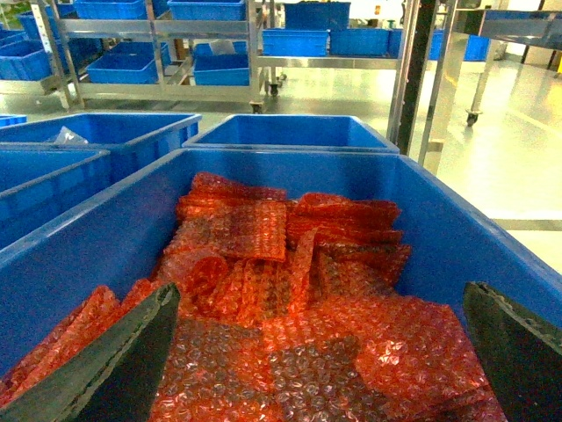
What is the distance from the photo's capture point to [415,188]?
16.89 inches

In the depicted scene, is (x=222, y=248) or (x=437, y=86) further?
(x=437, y=86)

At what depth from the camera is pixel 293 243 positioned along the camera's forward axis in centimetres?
42.2

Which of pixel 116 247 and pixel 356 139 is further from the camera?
pixel 356 139

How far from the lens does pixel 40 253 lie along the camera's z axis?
0.794 ft

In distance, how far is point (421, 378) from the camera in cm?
22.0

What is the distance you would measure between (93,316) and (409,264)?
1.106ft

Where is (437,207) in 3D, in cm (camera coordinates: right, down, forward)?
(15.5, -1.1, 36.0)

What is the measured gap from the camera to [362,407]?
21.0 cm

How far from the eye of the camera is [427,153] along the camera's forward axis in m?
0.803

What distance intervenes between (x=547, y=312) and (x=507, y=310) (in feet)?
0.483

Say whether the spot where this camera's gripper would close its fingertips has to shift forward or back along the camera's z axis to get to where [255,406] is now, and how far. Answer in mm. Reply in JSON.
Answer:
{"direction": "forward", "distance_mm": 109}

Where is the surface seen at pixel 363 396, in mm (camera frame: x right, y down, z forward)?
(47, 109, 216)

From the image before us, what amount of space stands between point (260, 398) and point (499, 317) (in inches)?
6.74

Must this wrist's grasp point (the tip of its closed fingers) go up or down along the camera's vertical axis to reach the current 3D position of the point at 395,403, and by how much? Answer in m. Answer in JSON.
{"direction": "down", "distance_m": 0.088}

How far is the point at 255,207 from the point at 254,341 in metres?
0.228

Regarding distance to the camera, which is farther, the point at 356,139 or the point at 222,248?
the point at 356,139

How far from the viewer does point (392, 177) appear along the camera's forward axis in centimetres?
52.4

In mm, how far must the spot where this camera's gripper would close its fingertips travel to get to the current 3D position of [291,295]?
230

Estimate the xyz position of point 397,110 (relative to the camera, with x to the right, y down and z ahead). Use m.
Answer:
(0.250, -0.245, 0.791)

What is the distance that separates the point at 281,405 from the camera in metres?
0.213

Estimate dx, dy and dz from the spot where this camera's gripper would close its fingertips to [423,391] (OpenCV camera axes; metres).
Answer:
(0.075, 0.082, 0.112)

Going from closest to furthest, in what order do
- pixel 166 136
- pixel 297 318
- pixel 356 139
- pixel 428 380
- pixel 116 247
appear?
pixel 428 380 < pixel 297 318 < pixel 116 247 < pixel 166 136 < pixel 356 139

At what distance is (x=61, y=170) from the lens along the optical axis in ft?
1.407

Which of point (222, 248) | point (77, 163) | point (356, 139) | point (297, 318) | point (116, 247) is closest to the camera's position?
point (297, 318)

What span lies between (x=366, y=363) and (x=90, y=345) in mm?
201

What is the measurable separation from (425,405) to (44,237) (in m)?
0.272
